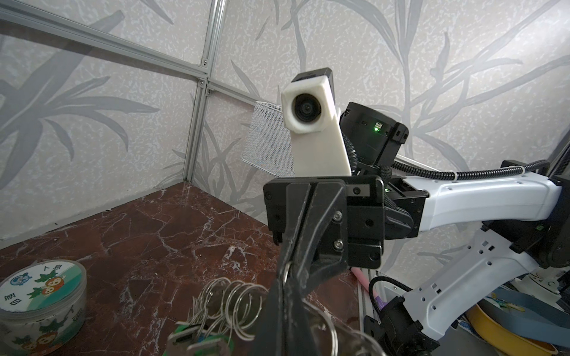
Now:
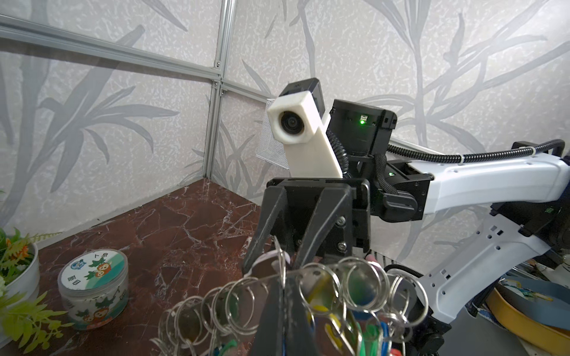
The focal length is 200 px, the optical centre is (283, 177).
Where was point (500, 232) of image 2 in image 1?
[491, 248]
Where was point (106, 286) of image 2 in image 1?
[55, 306]
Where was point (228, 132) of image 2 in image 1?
[213, 133]
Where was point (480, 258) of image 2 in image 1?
[469, 272]
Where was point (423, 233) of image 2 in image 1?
[407, 244]
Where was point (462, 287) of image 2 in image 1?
[452, 302]
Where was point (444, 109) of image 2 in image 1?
[430, 123]
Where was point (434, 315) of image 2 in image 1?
[423, 331]
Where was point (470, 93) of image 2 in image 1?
[454, 109]
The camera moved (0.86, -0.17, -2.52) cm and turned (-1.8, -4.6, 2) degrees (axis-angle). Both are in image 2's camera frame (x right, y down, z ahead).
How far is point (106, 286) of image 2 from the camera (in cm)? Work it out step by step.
In image 1: (55, 306)
Lens distortion: small, but non-square pixels can throw off triangulation
Estimated depth ≈ 31.4 cm
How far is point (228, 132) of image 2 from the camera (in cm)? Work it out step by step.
In image 1: (213, 133)
Lens distortion: small
Without the rotation = (213, 133) rotated by (1.8, 4.6, -2) degrees = (229, 130)
Shift in y = 130 - 132 = -2 px, too small to triangulate
Estimated depth ≈ 81.5 cm
